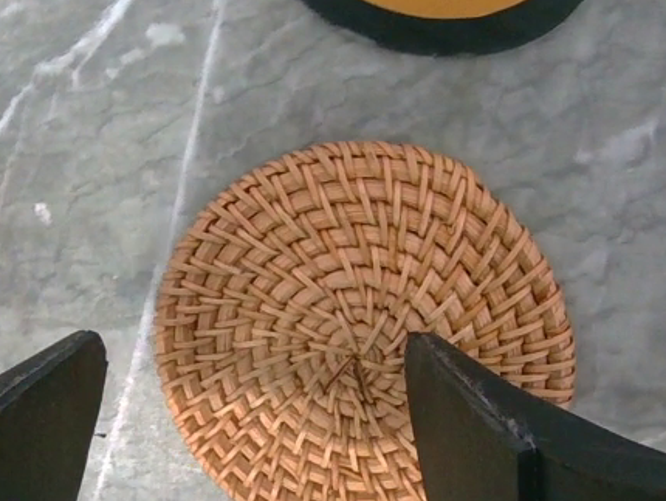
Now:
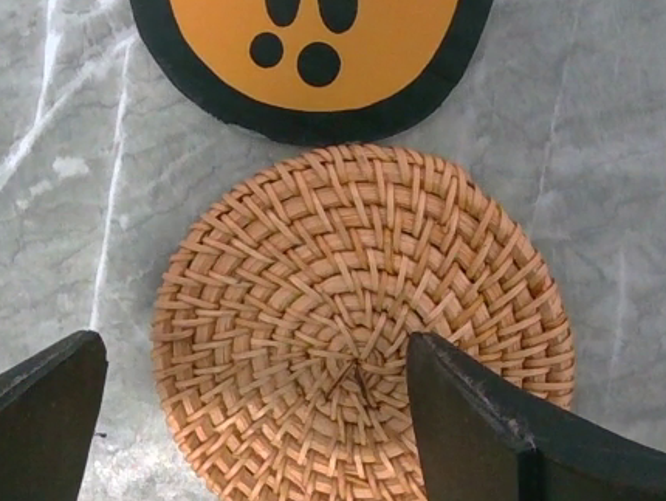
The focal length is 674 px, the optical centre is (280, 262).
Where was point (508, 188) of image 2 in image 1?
[637, 69]
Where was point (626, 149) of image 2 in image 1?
out of view
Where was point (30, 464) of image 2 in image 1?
on the gripper
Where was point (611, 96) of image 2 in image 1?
out of view
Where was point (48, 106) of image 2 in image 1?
out of view
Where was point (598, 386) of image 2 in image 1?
out of view
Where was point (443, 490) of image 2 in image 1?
on the gripper
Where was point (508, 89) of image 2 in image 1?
out of view
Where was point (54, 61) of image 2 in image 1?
out of view
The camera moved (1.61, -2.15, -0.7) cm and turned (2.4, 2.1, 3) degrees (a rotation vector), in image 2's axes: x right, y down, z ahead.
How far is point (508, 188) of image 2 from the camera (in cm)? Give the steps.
Match in image 1: (637, 69)
Lens distortion: small
With the camera's turn undone = (637, 69) rotated by (-2.4, -2.1, -3) degrees = (593, 85)
Shift in y = 85 - 188 = -103 px
Pixels from centre = 85 - 262 = -177 px
Depth = (focal length * move down - pixels from centre * move ahead) / shift = (674 * (-2.15) - (-177) * (-0.7)) / (-103) = (-1449.1 - 123.9) / (-103) = -1573 / (-103) = 15.3 cm
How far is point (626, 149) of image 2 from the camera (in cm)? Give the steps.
Match in image 1: out of view, so can't triangulate
Depth by eye: about 14.7 cm
